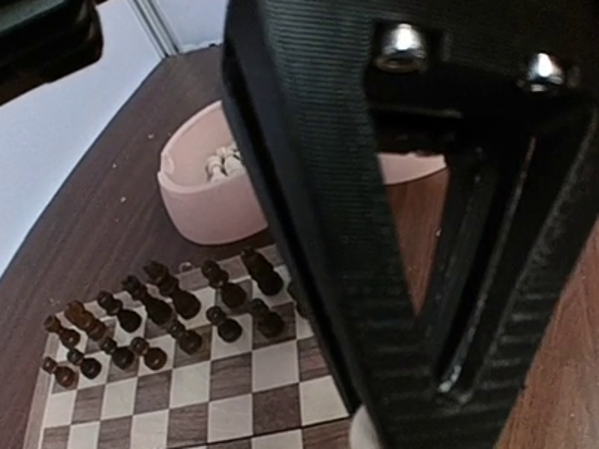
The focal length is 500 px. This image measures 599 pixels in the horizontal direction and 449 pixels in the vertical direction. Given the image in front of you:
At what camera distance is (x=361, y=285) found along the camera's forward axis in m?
0.065

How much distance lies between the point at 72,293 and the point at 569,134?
19.39 inches

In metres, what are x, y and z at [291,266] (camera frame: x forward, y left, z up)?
(0.085, 0.001, -0.007)

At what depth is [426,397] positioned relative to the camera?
0.226 feet

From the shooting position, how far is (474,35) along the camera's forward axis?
59 mm

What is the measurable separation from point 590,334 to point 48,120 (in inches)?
27.45

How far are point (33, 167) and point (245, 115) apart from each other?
0.659 metres

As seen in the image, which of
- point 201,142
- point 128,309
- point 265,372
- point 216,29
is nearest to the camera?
point 265,372

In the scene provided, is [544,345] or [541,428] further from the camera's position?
[544,345]

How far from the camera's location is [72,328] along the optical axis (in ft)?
1.309

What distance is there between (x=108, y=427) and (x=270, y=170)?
30.0cm

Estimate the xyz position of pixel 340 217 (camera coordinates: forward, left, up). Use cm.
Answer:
(6.3, -0.5, 0.1)

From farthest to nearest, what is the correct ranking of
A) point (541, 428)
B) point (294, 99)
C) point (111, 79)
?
point (111, 79), point (541, 428), point (294, 99)

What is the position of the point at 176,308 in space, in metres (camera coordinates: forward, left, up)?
(0.344, 0.087, -0.058)

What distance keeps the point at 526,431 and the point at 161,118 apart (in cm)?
57.1

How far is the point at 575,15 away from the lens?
61 mm

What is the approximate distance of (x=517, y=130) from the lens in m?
0.076

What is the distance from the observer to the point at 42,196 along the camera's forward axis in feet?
2.114

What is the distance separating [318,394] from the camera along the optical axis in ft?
0.893

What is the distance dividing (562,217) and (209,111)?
455mm

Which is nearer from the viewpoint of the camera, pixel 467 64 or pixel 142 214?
pixel 467 64

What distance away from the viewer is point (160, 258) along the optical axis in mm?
449
